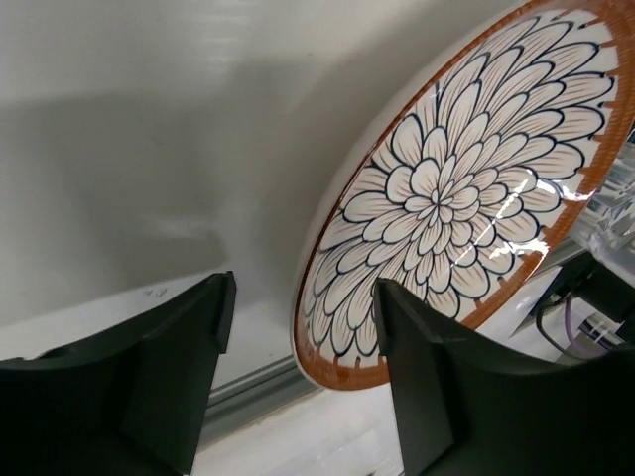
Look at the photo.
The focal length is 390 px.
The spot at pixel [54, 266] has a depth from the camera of 118 millimetres.
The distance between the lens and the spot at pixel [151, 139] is 112 millimetres.
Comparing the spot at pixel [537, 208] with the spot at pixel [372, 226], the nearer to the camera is the spot at pixel [372, 226].
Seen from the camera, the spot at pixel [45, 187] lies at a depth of 104 millimetres.
